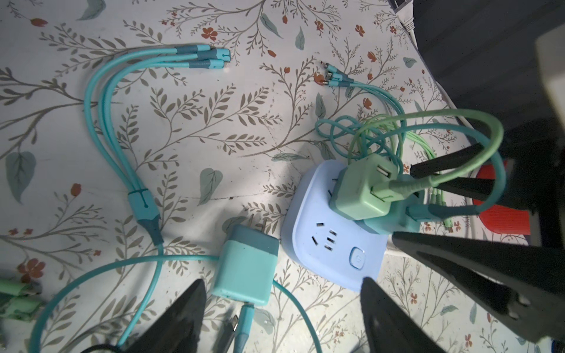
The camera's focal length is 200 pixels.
Q: If this photo were mirrored left-to-right, would the pale green plug then appear to the left of the loose teal charger?
A: yes
Q: Tallying items from right to left across the image, does the loose teal charger get tallied before the pale green plug?
A: no
